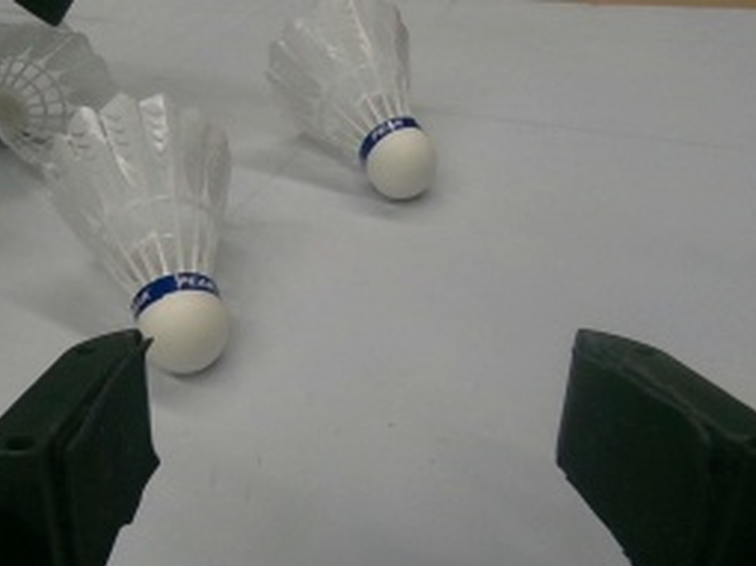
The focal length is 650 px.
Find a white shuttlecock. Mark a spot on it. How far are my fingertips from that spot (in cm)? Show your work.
Where the fingertips would meet: pixel (355, 393), depth ≈ 11.2 cm
White shuttlecock: pixel (339, 72), depth ≈ 24.0 cm
Forward = object depth − fingertip depth = 24.0 − 11.2 = 12.8 cm
Right of the fingertips ≈ 0.4 cm
Down from the fingertips ≈ -11.2 cm
Total distance = √(forward² + right² + down²) = √(12.8² + 0.4² + (-11.2)²) = 17.0 cm
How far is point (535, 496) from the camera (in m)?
0.15
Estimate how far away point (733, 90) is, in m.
0.28
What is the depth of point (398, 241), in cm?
22.7
